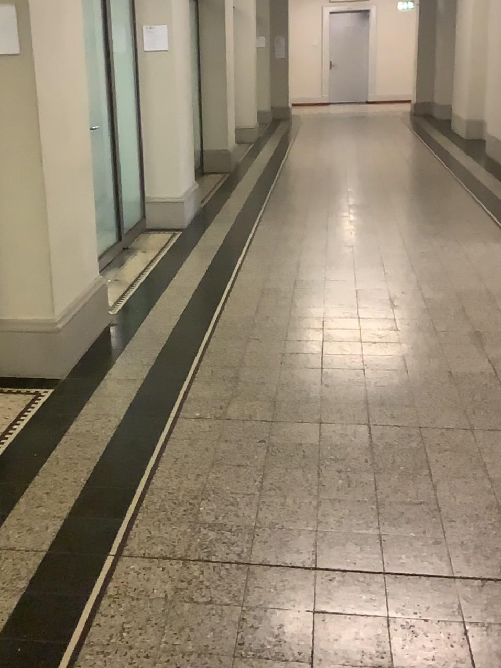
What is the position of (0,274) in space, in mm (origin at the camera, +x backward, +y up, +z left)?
(-3949, 286, 1201)

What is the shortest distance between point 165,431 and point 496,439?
4.29 feet

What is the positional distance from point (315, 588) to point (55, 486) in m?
1.07

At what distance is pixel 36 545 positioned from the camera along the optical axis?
2695mm

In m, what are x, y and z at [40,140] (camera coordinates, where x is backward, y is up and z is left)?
(-3.73, 0.89, 0.96)

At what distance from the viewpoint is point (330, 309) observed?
489cm

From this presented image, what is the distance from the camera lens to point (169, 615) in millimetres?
2373

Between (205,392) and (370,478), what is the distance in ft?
3.35

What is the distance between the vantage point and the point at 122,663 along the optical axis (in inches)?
86.5

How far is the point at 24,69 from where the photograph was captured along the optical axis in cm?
365

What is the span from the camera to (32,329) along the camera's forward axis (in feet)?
13.1

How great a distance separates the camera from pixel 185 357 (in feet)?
14.0

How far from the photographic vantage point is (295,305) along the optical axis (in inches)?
196

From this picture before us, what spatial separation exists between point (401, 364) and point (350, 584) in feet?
5.80

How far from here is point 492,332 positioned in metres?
4.52

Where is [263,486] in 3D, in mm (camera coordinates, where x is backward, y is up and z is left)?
(-3046, -542, -47)
